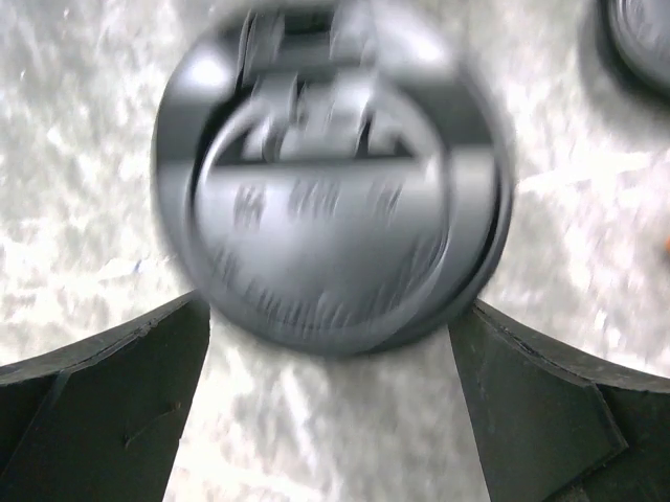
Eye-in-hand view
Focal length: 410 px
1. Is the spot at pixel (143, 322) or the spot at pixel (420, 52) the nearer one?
spot at pixel (420, 52)
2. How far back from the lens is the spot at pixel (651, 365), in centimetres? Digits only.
18.8
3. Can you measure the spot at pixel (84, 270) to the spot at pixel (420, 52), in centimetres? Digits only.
23.1
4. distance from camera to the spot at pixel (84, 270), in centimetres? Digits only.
23.7
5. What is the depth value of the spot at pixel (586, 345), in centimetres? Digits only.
19.3
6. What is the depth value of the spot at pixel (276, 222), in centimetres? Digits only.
9.0
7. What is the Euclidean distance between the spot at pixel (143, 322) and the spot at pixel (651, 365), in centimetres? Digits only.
21.4
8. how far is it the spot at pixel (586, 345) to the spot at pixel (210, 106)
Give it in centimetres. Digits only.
19.2
